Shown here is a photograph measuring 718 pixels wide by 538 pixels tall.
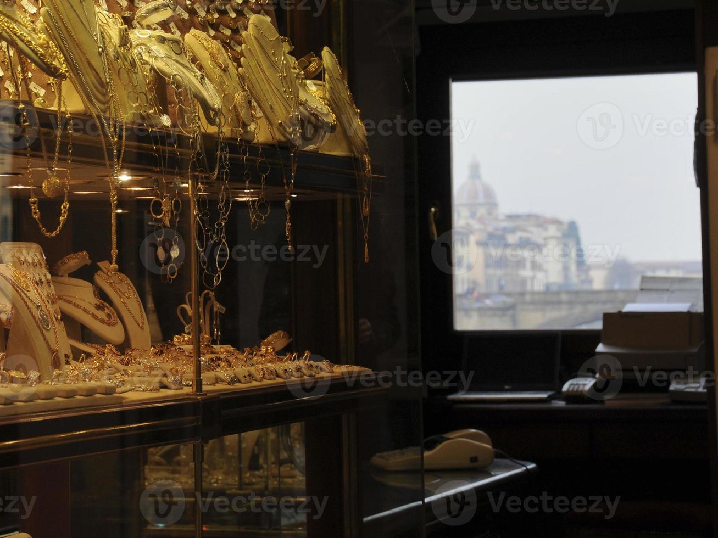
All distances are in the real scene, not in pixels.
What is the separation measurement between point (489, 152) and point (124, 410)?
3.10 meters

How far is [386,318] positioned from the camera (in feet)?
5.39

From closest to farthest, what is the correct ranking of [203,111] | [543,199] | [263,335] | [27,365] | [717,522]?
[27,365], [203,111], [263,335], [717,522], [543,199]

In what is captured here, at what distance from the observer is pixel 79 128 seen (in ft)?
3.51

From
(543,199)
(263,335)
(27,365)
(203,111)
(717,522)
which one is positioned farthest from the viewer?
(543,199)

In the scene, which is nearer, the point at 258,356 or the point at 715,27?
the point at 258,356

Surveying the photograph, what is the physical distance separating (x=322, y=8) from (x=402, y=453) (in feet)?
2.77

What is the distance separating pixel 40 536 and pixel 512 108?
125 inches

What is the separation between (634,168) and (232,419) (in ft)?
9.94

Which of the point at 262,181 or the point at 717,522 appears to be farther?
the point at 717,522

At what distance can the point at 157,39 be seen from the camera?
1239mm

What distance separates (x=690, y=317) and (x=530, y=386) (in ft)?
2.26

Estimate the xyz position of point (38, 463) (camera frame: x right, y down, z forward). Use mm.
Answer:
(-355, 216, 978)

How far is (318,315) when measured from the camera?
63.4 inches

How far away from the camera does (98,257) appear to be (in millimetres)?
1198

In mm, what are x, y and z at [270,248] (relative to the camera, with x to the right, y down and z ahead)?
(-153, -35, 1521)

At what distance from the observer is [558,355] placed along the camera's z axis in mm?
3698

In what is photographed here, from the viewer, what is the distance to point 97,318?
4.04 feet

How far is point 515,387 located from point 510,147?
1.07 meters

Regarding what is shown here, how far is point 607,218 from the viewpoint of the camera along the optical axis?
3861 mm

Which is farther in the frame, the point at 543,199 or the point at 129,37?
the point at 543,199

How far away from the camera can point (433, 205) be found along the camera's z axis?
12.8 feet

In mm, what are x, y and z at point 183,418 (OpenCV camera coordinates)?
(-225, 193, 1133)
